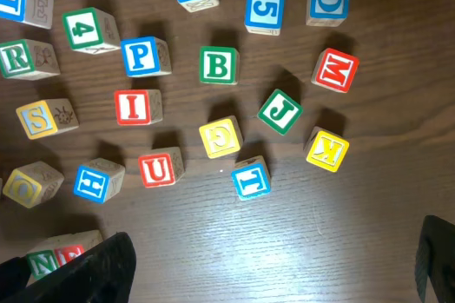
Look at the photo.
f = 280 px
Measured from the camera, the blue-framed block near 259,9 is 9.0 inches away.
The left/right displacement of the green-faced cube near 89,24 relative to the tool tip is 5.9 inches to the left.
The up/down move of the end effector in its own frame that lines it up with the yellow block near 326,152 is 1.5 inches down.
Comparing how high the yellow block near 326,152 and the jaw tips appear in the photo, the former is higher.
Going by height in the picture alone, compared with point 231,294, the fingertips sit higher.
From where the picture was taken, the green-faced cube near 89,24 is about 9.2 inches away.
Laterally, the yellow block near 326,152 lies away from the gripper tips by 2.0 inches to the right.
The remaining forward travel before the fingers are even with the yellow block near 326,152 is 6.1 inches.
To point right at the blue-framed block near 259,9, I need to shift 0.3 inches to the left and 3.0 inches up.
